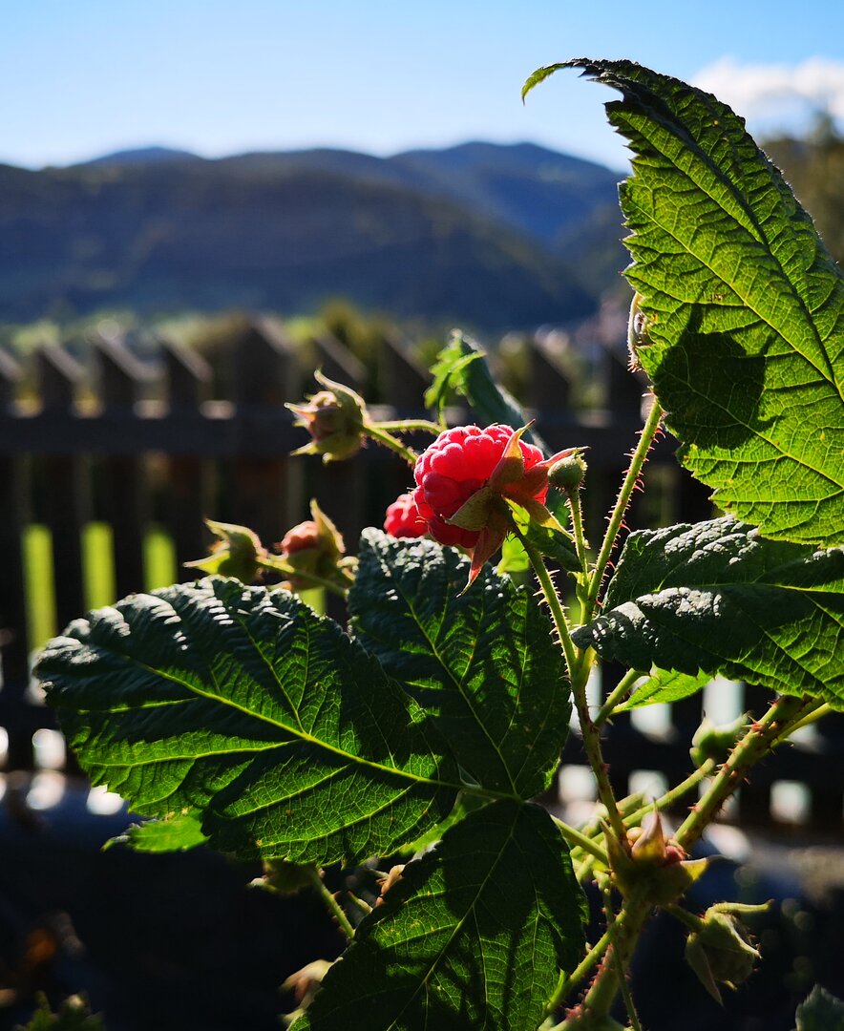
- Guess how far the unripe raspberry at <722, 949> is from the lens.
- 22 cm
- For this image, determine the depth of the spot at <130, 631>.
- 22 cm
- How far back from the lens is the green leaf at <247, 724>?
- 21 cm
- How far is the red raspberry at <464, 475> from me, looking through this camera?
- 22 cm
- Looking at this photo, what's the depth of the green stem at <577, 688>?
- 21 cm
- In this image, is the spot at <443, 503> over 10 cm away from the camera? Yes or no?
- yes
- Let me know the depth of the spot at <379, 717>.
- 21 cm
